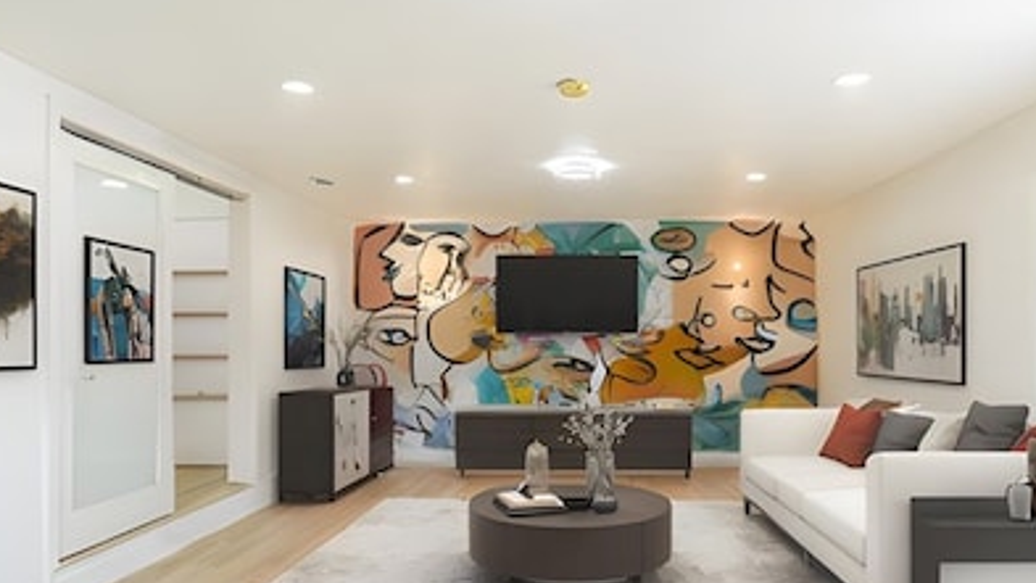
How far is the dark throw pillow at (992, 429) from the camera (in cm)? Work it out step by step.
Endpoints: (960, 426), (1027, 426)
True size ~ 34.6 cm
Size in pixels = 1027 - 960 = 67 px
Focal length ~ 720 px
Depth = focal length * true size / size in pixels = 720 * 34.6 / 67 = 371.8 cm
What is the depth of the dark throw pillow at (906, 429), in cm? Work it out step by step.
Endpoints: (872, 453), (934, 418)
True size ~ 43.5 cm
Size in pixels = sqrt((934 - 872)**2 + (453 - 418)**2) = 71 px
Depth = focal length * true size / size in pixels = 720 * 43.5 / 71 = 441.1 cm
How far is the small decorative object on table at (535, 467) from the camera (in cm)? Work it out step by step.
Endpoints: (536, 439), (534, 495)
True size ~ 31.2 cm
Size in pixels = sqrt((536 - 534)**2 + (495 - 439)**2) = 56 px
Depth = focal length * true size / size in pixels = 720 * 31.2 / 56 = 401.1 cm
